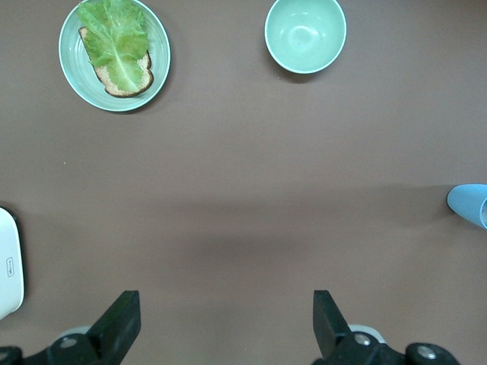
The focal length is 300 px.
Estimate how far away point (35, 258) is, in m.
0.614
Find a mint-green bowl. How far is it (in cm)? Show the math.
Position in the image: (305, 30)
Edges: (265, 36), (345, 36)
Apparent span = 345 - 265 = 80 px
Real span ≈ 13.5 cm
Depth = focal length × real span / apparent span = 300 × 13.5 / 80 = 50.6 cm
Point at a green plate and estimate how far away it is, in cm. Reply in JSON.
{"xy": [78, 70], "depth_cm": 53.7}
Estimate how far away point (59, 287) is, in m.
0.624
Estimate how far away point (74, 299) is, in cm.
62.9
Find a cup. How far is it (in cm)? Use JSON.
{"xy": [467, 199], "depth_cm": 51.9}
